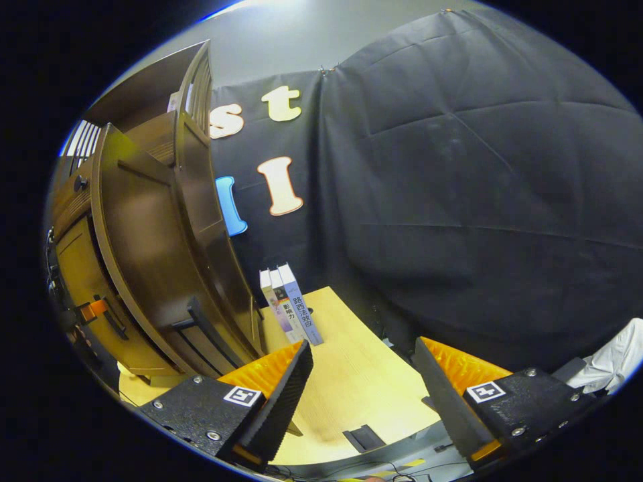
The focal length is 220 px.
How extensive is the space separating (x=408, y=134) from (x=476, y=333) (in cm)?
78.6

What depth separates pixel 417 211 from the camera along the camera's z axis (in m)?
0.643

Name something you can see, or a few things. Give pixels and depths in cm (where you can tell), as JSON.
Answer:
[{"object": "light wooden table", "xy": [346, 388], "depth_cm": 39.4}, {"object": "white cloth", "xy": [621, 351]}]

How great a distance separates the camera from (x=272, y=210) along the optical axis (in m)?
1.041

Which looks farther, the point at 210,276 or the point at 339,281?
the point at 339,281

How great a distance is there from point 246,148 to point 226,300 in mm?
885

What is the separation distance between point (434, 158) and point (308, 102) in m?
0.896

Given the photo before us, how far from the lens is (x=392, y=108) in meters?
0.610

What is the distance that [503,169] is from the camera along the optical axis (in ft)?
1.155

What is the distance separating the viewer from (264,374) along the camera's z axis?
0.315 feet

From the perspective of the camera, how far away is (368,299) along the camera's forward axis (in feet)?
3.673

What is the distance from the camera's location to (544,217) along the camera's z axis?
0.282m

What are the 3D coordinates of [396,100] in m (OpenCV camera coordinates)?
(0.238, -0.583, 0.577)

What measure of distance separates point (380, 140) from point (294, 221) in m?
0.609

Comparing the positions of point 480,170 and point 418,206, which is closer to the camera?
point 480,170

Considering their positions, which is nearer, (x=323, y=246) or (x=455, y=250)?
(x=455, y=250)

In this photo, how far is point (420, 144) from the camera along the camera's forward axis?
56.1cm

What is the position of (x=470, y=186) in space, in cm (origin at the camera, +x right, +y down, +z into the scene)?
(38.9, -17.3, 45.2)
